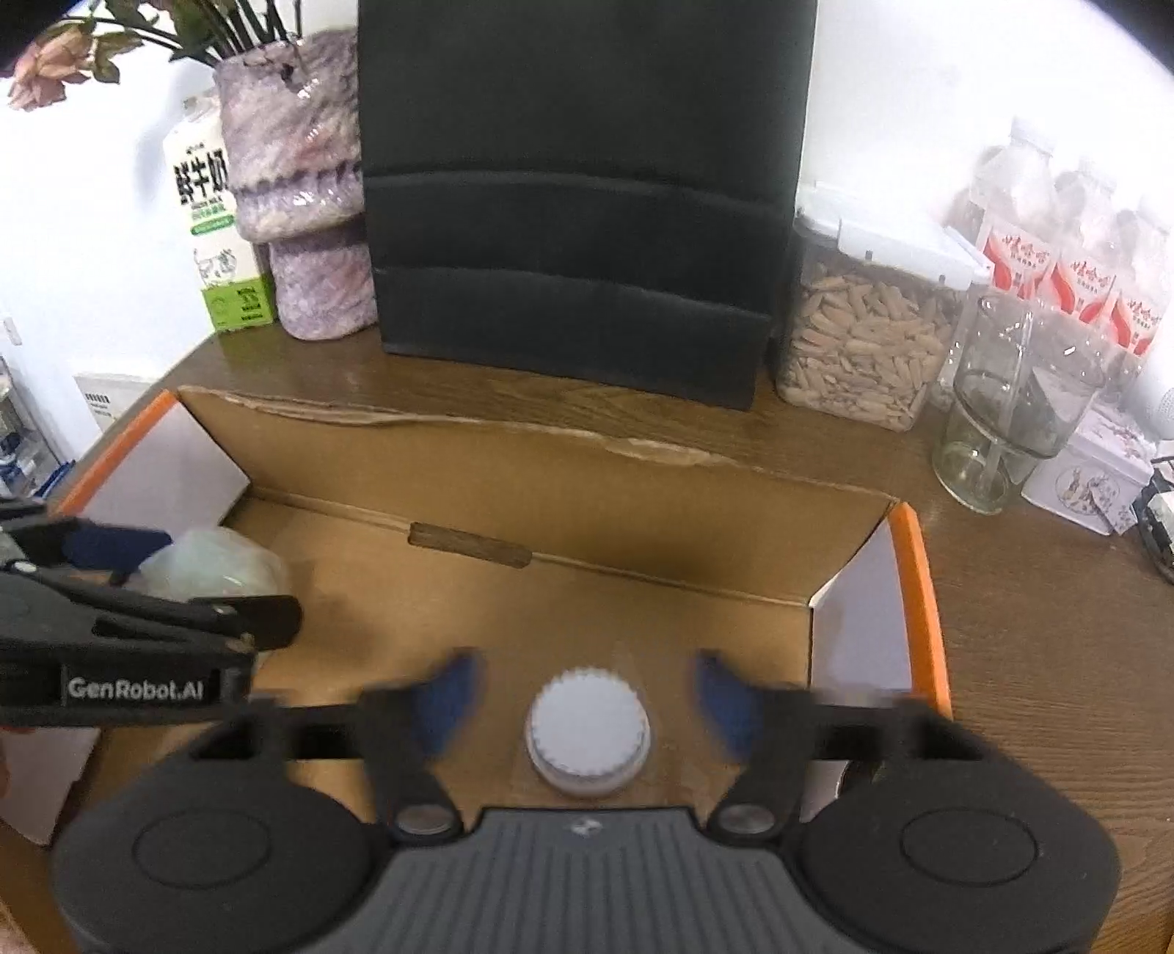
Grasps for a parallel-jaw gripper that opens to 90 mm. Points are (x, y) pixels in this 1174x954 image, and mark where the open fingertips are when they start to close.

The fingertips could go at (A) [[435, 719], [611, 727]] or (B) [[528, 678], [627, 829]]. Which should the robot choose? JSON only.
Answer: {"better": "B", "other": "finger_hits_object"}

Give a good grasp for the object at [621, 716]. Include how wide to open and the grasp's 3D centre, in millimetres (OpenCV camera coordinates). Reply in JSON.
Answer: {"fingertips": [[497, 744], [679, 748]], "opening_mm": 62, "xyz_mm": [0, 73, 174]}

